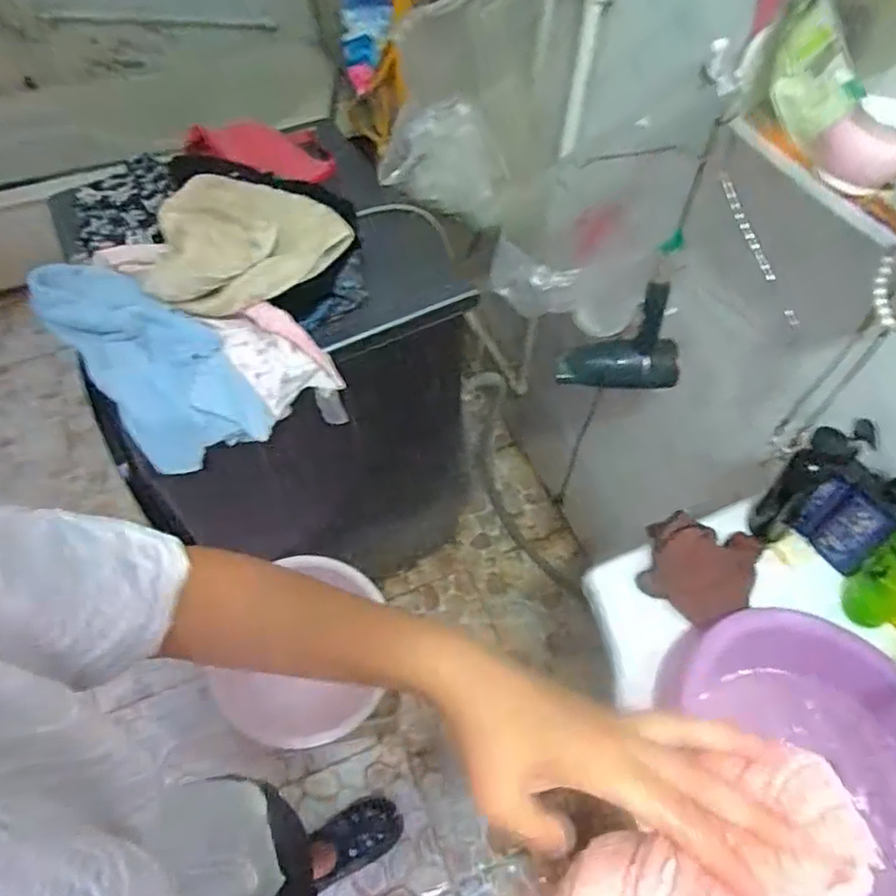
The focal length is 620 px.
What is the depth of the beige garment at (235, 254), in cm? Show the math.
Opposite edges: (160, 232), (355, 232)
Real size ≈ 28.5 cm
Size in the image = 355 − 160 = 195 px
Depth = focal length × real size ÷ size in the image = 620 × 28.5 ÷ 195 = 90.6 cm
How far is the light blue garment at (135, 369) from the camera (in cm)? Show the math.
Opposite edges: (43, 266), (200, 470)
Real size ≈ 35.2 cm
Size in the image = √((200 − 43)² + (470 − 266)²) = 257 px
Depth = focal length × real size ÷ size in the image = 620 × 35.2 ÷ 257 = 84.9 cm
